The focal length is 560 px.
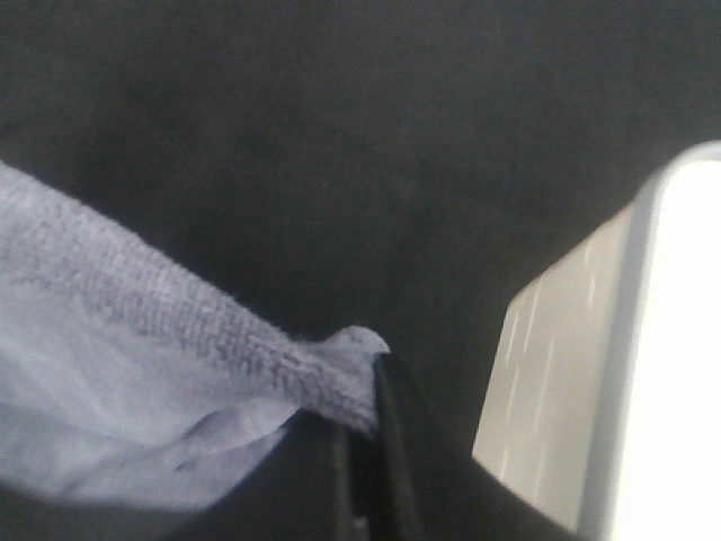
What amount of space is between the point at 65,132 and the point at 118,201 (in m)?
0.071

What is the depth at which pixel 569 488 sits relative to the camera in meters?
0.228

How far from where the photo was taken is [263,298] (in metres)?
0.423

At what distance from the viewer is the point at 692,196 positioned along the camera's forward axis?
0.826 feet

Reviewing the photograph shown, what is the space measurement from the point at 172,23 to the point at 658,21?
44.1cm

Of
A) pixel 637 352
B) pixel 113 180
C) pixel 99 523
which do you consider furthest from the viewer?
pixel 113 180

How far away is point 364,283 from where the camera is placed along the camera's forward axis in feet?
1.431

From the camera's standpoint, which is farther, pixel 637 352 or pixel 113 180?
pixel 113 180

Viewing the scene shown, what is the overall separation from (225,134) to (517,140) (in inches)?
9.66

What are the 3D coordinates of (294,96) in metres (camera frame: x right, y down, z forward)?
(-0.055, -0.129, 0.473)

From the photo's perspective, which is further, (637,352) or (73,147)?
(73,147)

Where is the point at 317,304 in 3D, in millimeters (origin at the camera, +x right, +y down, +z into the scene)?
(-33, 41, 427)

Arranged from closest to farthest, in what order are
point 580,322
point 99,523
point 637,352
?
point 637,352 < point 580,322 < point 99,523

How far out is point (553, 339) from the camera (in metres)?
0.309

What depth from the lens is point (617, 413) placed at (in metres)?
0.221

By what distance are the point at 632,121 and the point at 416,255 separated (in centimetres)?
23.5

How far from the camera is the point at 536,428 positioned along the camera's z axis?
0.943 feet

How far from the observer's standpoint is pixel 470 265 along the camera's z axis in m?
0.451

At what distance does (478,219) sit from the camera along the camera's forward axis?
462mm

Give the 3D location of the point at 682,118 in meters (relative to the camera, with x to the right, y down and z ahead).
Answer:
(0.287, -0.118, 0.509)

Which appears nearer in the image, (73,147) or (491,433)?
(491,433)

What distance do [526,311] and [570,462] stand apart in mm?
162

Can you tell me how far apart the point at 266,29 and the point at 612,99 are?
0.310 meters
